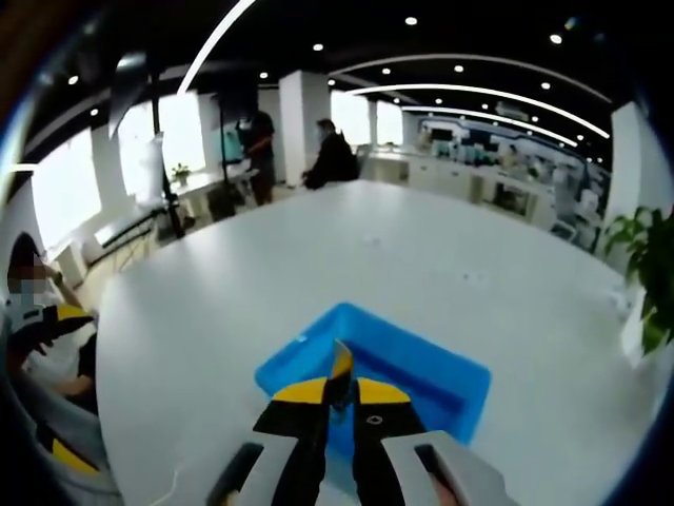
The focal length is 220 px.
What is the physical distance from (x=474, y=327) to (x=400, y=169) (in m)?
3.547

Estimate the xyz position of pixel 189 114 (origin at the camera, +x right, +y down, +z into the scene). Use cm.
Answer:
(-257.4, -262.0, 246.7)

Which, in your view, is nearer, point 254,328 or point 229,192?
point 254,328

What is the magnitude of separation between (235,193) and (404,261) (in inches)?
78.94

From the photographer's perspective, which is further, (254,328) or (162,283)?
(162,283)

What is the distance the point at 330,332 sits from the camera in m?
0.225

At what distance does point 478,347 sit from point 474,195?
2487 mm

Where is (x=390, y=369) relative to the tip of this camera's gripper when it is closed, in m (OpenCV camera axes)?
(0.048, 0.043, 0.086)

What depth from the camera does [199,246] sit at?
0.491 meters

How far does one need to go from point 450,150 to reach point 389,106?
77.68 inches

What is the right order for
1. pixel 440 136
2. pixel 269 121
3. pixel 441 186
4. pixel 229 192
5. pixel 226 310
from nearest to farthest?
pixel 226 310 < pixel 229 192 < pixel 269 121 < pixel 441 186 < pixel 440 136

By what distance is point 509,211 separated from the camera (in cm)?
293.3

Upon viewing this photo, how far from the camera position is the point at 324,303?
0.313 m

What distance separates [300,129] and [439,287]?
3.558 m

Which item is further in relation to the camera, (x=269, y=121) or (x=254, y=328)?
(x=269, y=121)

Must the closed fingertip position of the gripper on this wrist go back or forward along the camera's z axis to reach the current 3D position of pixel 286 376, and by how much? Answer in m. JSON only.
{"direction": "forward", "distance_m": 0.061}

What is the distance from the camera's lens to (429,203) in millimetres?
721

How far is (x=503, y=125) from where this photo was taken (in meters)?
3.131

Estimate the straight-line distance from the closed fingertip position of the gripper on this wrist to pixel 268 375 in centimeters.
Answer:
8.0

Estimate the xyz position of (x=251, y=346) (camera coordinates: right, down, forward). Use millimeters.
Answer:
(-108, 95, 246)

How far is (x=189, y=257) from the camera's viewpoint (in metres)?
0.442

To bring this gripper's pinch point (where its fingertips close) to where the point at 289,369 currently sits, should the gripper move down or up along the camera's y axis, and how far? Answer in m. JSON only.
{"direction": "down", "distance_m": 0.032}

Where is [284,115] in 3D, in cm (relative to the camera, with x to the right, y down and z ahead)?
(-91.7, -253.6, 300.9)

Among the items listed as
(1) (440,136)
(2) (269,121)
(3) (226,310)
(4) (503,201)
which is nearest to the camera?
(3) (226,310)

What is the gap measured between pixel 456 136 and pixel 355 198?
476.8cm

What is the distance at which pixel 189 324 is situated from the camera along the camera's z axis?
0.887 ft

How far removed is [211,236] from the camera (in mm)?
538
